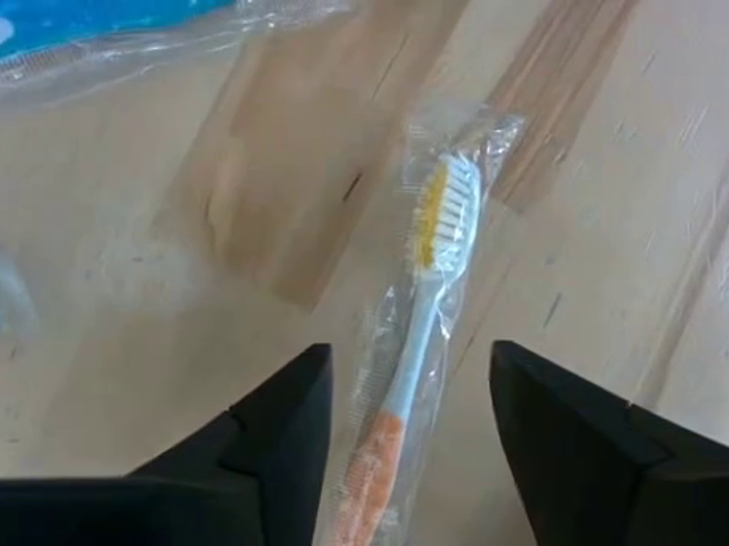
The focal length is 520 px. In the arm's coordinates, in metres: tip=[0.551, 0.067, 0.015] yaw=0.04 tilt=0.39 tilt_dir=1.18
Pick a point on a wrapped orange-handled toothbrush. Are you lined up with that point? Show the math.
Wrapped orange-handled toothbrush: pixel (413, 318)
Going straight down, the gripper lands at: (408, 358)
Error right in the picture ≈ 0.001 m
Error up in the picture ≈ 0.009 m
Picture right, in the arm's axes = (cos(yaw), sin(yaw)) = (cos(0.04), sin(0.04)) = (0.999, 0.040)
Picture up, in the arm's axes = (-sin(yaw), cos(yaw)) = (-0.040, 0.999)
Move = error right × picture right + error up × picture up = 0.001 × (0.999, 0.040) + 0.009 × (-0.040, 0.999) = (0.001, 0.009) m
Target = tip + move = (0.551, 0.067) + (0.001, 0.009) = (0.552, 0.076) m
Length of the move = √(0.001² + 0.009²) = 0.009 m
Lined up (within 0.02 m)? 0.009 < 0.02, so yes
